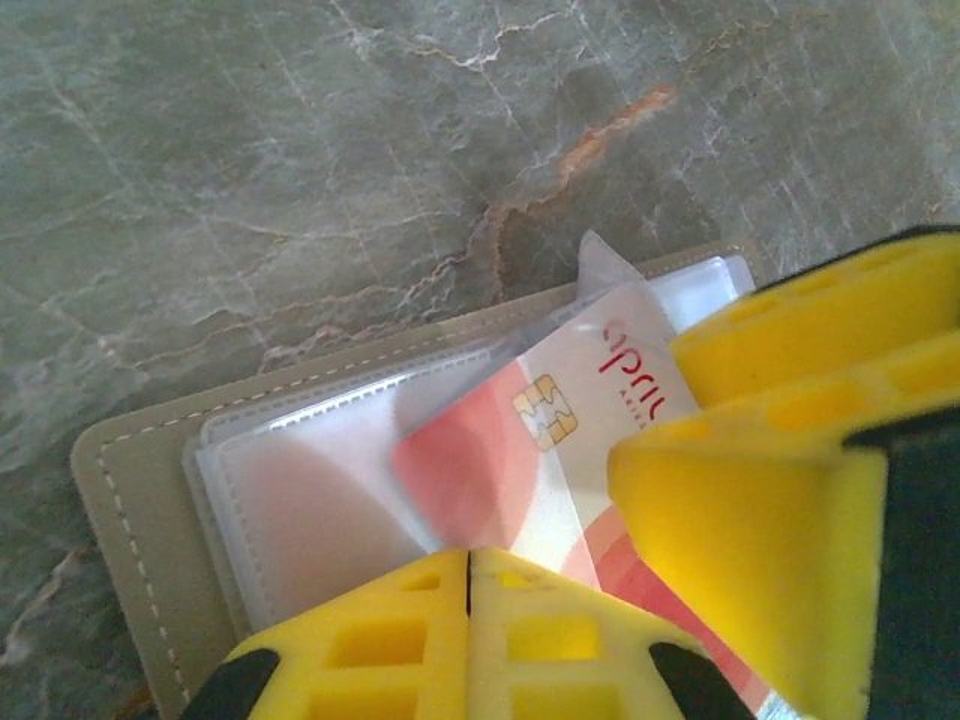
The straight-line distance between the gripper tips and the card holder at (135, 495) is 2 inches.
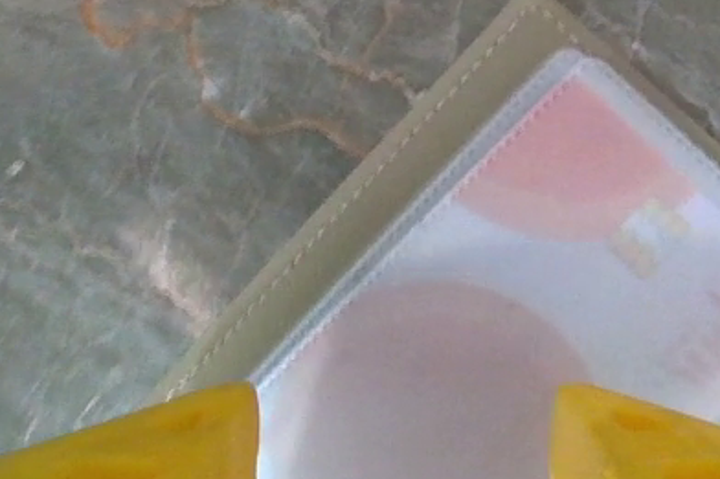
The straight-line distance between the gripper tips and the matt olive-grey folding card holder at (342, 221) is 2 inches.
